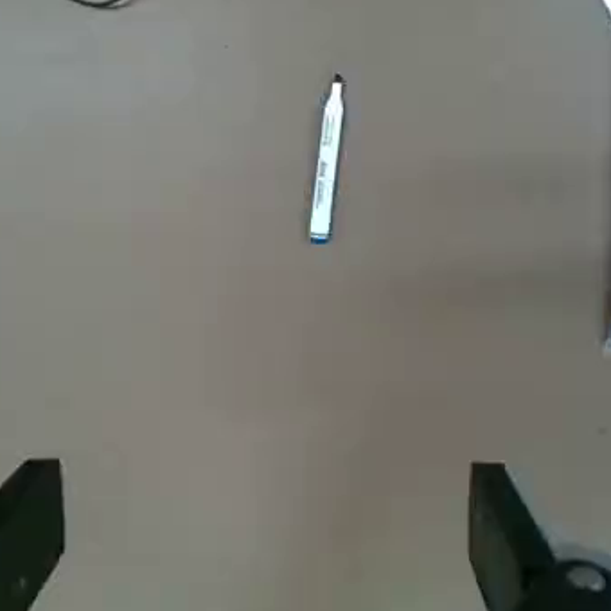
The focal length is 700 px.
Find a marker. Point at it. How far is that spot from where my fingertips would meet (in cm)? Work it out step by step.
Where the fingertips would meet: pixel (270, 473), depth ≈ 15.6 cm
Marker: pixel (333, 110), depth ≈ 56.5 cm
Ahead = object depth − fingertip depth = 56.5 − 15.6 = 40.9 cm
Right of the fingertips ≈ 3.0 cm
Down from the fingertips ≈ -16.1 cm
Straight-line distance = √(ahead² + right² + down²) = √(40.9² + 3.0² + (-16.1)²) = 44.1 cm
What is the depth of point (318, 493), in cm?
63.2
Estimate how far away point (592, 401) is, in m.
0.613
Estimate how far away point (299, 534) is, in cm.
63.9
